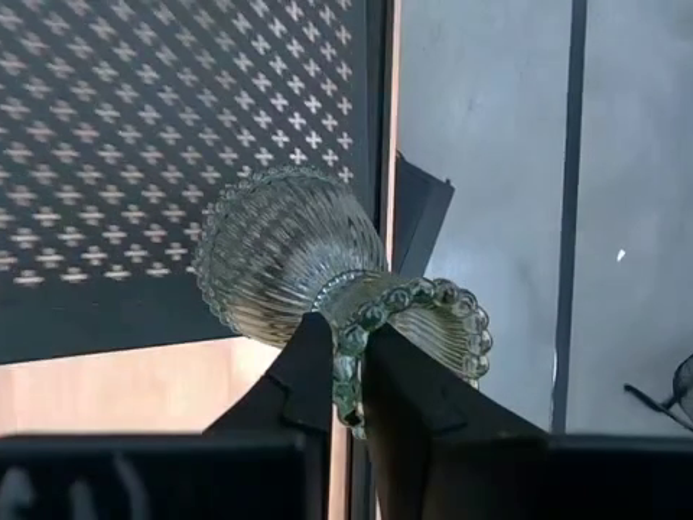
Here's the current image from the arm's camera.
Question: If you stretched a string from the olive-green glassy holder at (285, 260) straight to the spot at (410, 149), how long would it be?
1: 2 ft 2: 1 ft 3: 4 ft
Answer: 3

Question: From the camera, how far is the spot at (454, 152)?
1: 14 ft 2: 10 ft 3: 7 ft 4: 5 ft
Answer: 4

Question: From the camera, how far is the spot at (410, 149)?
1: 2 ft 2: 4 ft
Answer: 2

